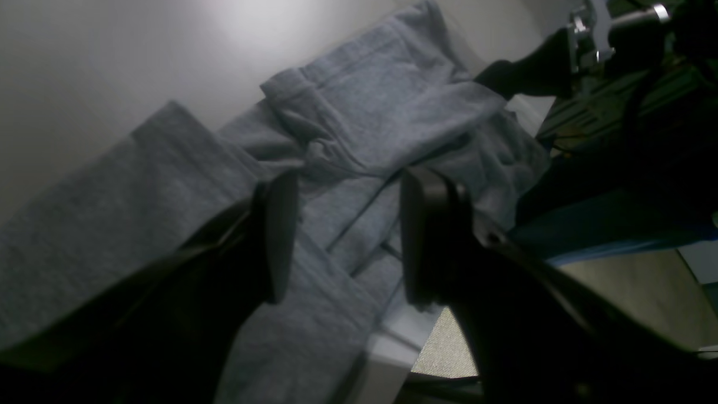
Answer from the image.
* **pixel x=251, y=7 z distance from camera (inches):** 10
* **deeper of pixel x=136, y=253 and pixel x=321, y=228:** pixel x=321, y=228
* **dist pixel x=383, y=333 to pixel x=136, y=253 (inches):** 6
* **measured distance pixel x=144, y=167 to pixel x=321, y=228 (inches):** 4
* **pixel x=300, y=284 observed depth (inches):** 8
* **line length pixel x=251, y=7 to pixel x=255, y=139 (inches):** 5
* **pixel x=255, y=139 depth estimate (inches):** 9
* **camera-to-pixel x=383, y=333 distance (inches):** 9
